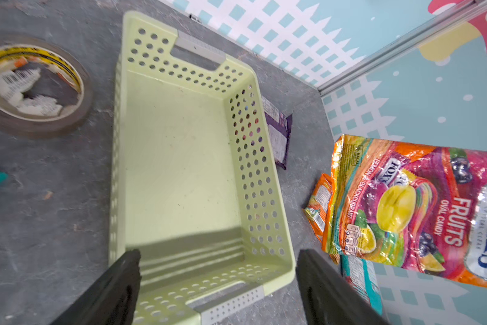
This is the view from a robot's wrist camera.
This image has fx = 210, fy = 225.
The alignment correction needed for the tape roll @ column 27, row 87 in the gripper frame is 19cm left and 5cm up.
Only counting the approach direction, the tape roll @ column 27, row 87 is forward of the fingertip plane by 14cm.
